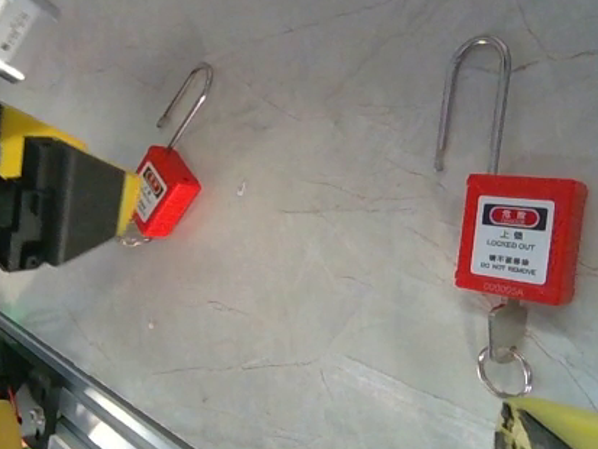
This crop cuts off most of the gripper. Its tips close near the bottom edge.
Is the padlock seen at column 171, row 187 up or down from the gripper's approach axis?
down
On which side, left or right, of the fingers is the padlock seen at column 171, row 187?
left
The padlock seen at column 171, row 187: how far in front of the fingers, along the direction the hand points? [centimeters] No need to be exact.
25
